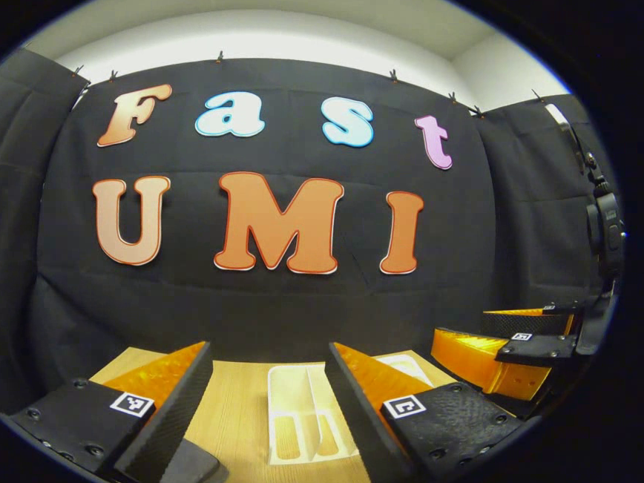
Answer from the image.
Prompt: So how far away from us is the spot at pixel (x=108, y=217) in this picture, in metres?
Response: About 0.562 m

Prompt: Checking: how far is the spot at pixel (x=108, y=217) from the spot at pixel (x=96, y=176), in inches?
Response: About 7.7 in

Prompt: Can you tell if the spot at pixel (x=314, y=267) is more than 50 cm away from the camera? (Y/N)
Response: Y

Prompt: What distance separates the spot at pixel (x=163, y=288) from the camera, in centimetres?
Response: About 62.8 cm

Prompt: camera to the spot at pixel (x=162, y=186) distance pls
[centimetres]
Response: About 60.4 cm

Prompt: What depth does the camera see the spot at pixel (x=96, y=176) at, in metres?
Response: About 0.534 m

